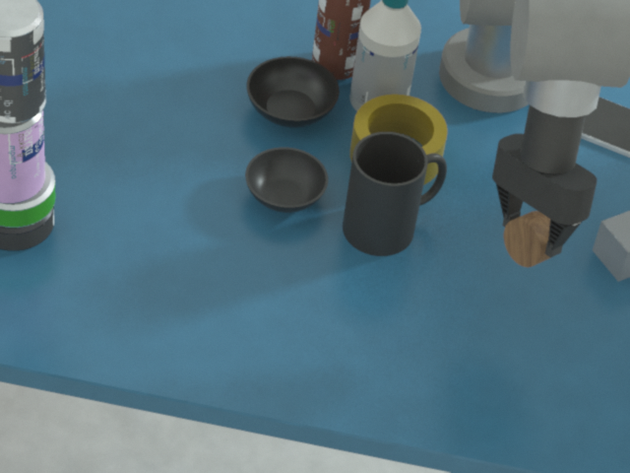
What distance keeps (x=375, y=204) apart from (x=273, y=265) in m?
0.132

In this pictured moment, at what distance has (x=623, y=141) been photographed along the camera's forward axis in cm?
207.2

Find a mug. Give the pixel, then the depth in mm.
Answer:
(384,205), 1867 mm

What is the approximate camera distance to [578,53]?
162.5 centimetres

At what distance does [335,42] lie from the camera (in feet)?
6.758

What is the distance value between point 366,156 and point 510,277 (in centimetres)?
20.5

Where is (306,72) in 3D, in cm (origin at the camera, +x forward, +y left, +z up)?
(208.4, 1.0, 19.3)

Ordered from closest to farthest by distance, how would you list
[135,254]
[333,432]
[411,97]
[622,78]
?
[622,78] → [333,432] → [135,254] → [411,97]

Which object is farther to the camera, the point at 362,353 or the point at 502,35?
the point at 502,35

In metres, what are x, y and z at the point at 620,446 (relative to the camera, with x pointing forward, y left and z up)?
(1.784, -0.309, -0.212)

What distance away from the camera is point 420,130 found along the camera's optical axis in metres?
2.038

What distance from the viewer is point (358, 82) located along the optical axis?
6.718ft

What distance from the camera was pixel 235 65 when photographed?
2.111 meters

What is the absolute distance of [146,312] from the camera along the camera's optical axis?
1.844 metres

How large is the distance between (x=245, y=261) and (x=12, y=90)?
1.093ft

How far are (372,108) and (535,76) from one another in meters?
0.391

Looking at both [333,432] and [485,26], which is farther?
[485,26]

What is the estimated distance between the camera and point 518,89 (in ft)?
6.812
